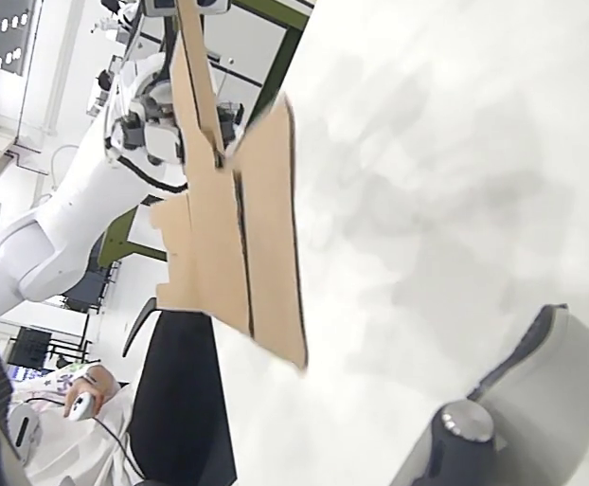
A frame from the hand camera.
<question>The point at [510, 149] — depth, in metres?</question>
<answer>Looks like 0.293 m.</answer>
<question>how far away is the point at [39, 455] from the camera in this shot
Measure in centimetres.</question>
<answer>86.5 cm, roughly.</answer>
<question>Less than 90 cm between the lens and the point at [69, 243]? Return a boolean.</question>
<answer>True</answer>
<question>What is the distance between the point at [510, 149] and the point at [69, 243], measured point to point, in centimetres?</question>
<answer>approx 46.5 cm</answer>
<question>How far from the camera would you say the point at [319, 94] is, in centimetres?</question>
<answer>Approximately 57.5 cm.</answer>
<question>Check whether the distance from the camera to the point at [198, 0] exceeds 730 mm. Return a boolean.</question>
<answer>False</answer>
